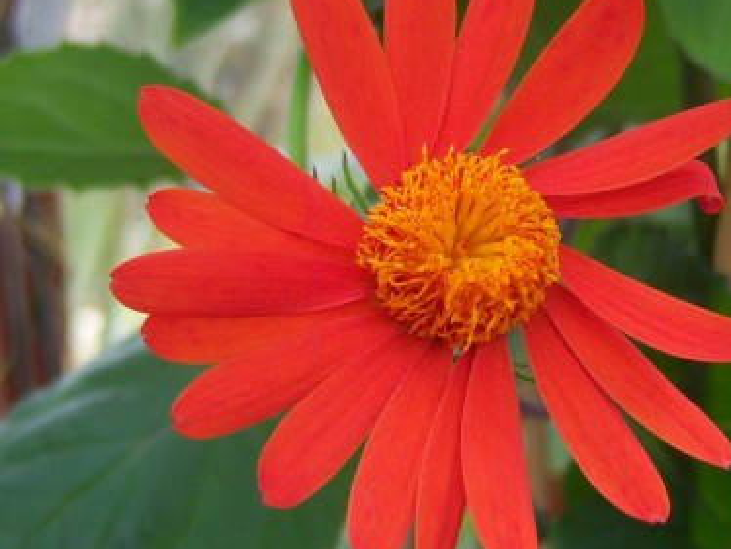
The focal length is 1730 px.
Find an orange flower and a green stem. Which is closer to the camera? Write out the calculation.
Orange flower: pixel (436, 264), depth ≈ 19.2 cm
Green stem: pixel (300, 112), depth ≈ 23.0 cm
Comparison: 19.2 < 23.0
Closer to the camera: orange flower
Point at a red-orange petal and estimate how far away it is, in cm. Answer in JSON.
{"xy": [235, 284], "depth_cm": 17.8}
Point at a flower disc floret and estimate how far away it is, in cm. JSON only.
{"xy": [462, 249], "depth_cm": 19.6}
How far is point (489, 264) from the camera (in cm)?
19.3
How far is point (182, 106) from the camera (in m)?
0.177
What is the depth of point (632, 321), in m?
0.190
